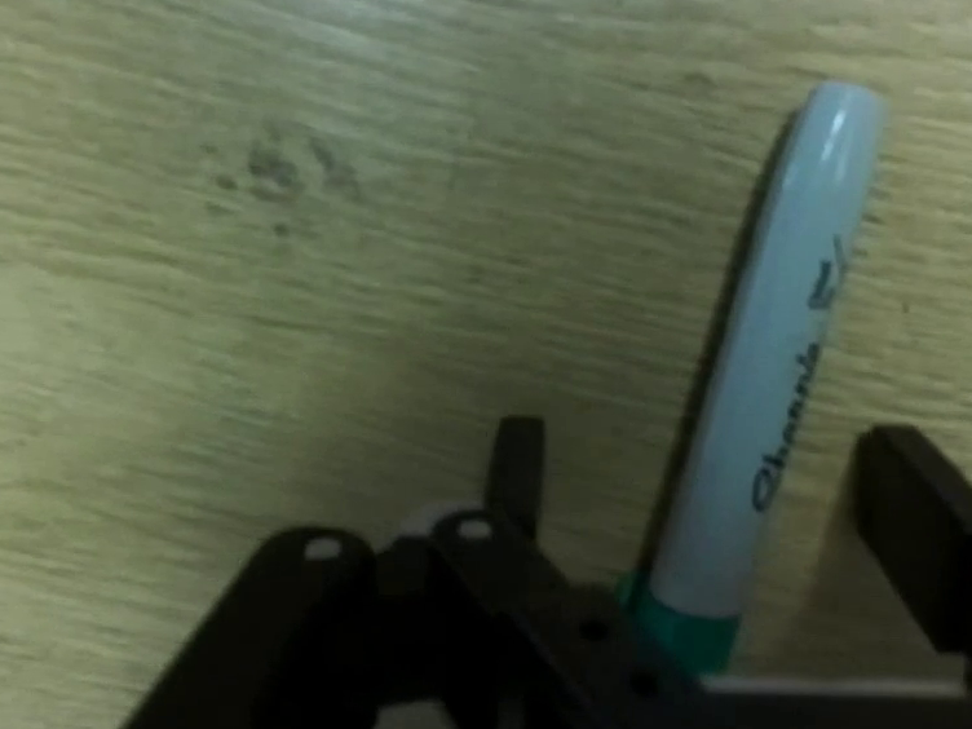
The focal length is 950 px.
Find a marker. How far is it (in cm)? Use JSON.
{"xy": [689, 602], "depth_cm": 16.5}
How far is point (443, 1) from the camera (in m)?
0.162
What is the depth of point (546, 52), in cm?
16.5
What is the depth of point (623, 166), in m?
0.170
